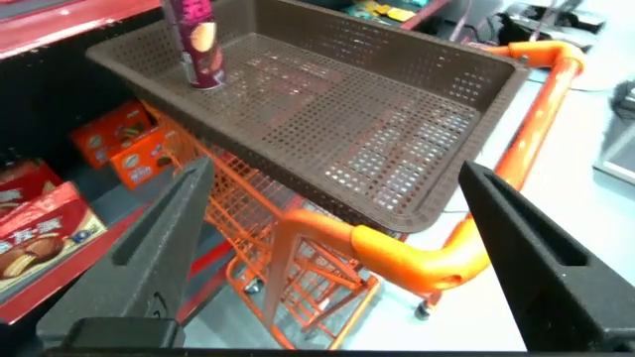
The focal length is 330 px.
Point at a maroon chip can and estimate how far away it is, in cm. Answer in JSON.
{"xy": [190, 19], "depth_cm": 43.1}
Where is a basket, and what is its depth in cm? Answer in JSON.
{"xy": [355, 108], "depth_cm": 48.7}
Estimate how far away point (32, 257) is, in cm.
57.7
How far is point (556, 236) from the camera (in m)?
0.082
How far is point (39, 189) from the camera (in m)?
0.595
